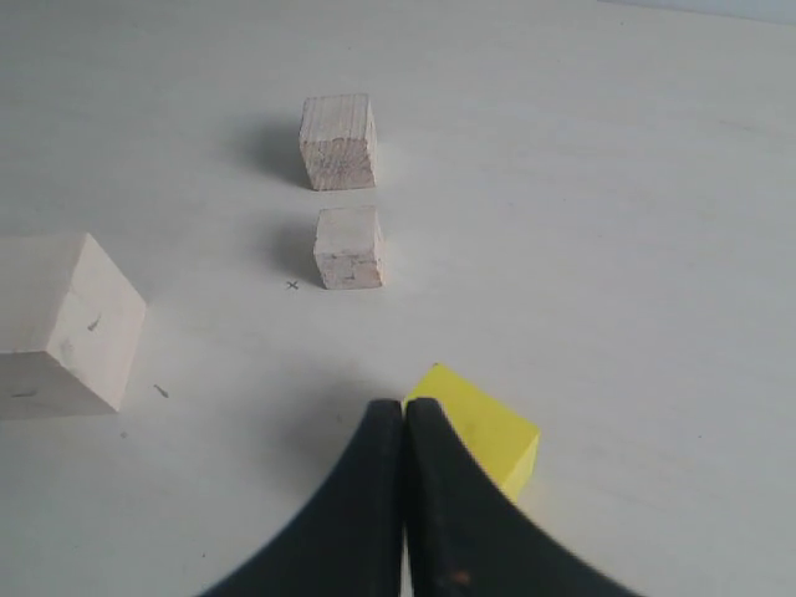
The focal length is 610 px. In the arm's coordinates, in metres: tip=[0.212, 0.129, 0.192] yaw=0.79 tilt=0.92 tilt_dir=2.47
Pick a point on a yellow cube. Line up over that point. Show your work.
Yellow cube: pixel (501, 440)
Spot straight below the gripper: (448, 576)
Error right in the image: about 0.029 m
Error up in the image: about 0.049 m
Image right, in the arm's axes = (cos(yaw), sin(yaw)) = (cos(0.79), sin(0.79)) = (0.704, 0.710)
Image up, in the arm's axes = (-sin(yaw), cos(yaw)) = (-0.710, 0.704)
Move = error right * image right + error up * image up = 0.029 * (0.704, 0.710) + 0.049 * (-0.710, 0.704) = (-0.014, 0.055) m
New position = tip + move = (0.212, 0.129) + (-0.014, 0.055) = (0.198, 0.184) m
Distance to move = sqrt((-0.014)^2 + 0.055^2) = 0.057 m
Lined up before moving (within 0.02 m)? 0.057 >= 0.02, so no
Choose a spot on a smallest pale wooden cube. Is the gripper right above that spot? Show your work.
Smallest pale wooden cube: pixel (350, 241)
Spot straight below the gripper: (448, 576)
Error right in the image: about -0.054 m
Error up in the image: about 0.188 m
Image right, in the arm's axes = (cos(yaw), sin(yaw)) = (cos(0.79), sin(0.79)) = (0.704, 0.710)
Image up, in the arm's axes = (-sin(yaw), cos(yaw)) = (-0.710, 0.704)
Move = error right * image right + error up * image up = -0.054 * (0.704, 0.710) + 0.188 * (-0.710, 0.704) = (-0.171, 0.094) m
New position = tip + move = (0.212, 0.129) + (-0.171, 0.094) = (0.041, 0.223) m
Distance to move = sqrt((-0.171)^2 + 0.094^2) = 0.195 m
Lined up (within 0.02 m)? 0.195 >= 0.02, so no
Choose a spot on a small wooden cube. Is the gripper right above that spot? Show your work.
Small wooden cube: pixel (338, 129)
Spot straight below the gripper: (448, 576)
Error right in the image: about -0.066 m
Error up in the image: about 0.280 m
Image right, in the arm's axes = (cos(yaw), sin(yaw)) = (cos(0.79), sin(0.79)) = (0.704, 0.710)
Image up, in the arm's axes = (-sin(yaw), cos(yaw)) = (-0.710, 0.704)
Move = error right * image right + error up * image up = -0.066 * (0.704, 0.710) + 0.280 * (-0.710, 0.704) = (-0.245, 0.150) m
New position = tip + move = (0.212, 0.129) + (-0.245, 0.150) = (-0.033, 0.279) m
Distance to move = sqrt((-0.245)^2 + 0.150^2) = 0.287 m
Lined up (within 0.02 m)? 0.287 >= 0.02, so no
